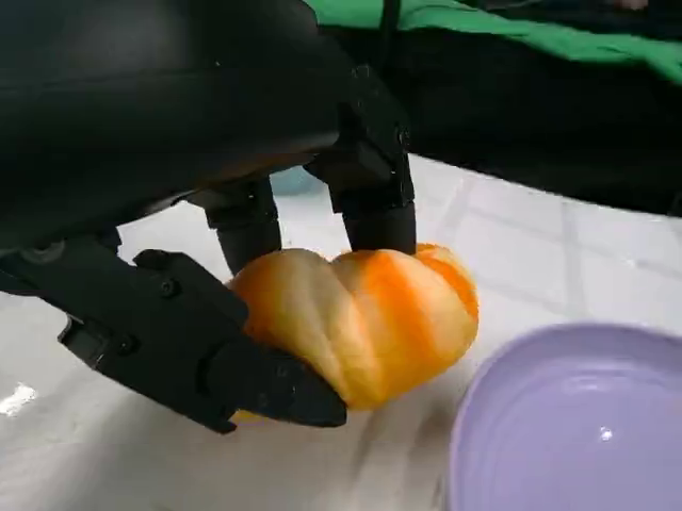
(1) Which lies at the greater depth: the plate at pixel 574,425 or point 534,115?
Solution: point 534,115
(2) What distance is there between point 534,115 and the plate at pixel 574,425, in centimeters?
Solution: approx. 48.6 cm
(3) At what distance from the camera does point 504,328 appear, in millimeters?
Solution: approx. 230 mm
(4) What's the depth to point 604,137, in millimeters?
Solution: approx. 544 mm
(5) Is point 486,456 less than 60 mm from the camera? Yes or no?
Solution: no
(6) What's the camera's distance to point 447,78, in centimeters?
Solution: approx. 55.7 cm
